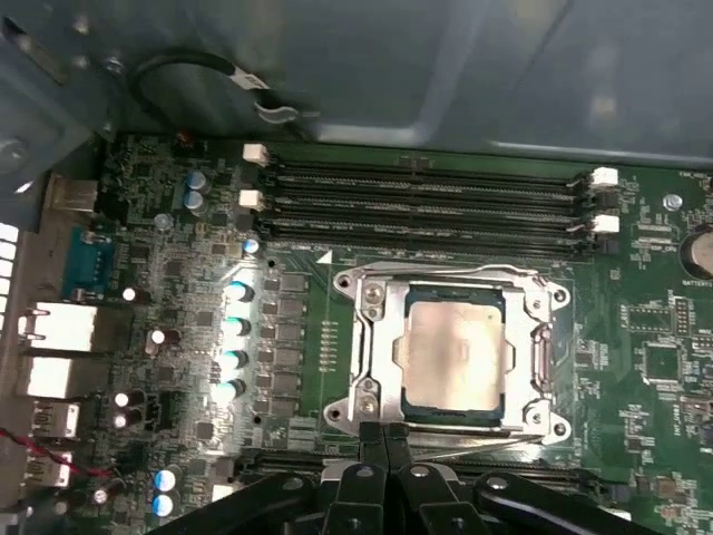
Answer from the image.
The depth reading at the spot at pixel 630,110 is 162 millimetres.
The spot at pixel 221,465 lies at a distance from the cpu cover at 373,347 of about 73 millimetres.
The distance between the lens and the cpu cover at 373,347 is 182 millimetres.
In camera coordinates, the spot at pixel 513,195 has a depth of 197 millimetres.
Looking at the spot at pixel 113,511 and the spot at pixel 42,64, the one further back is the spot at pixel 113,511.
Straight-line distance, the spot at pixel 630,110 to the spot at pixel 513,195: 54 millimetres.
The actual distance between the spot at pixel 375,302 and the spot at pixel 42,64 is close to 136 millimetres.
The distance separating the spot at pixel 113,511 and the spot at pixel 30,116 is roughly 151 millimetres.
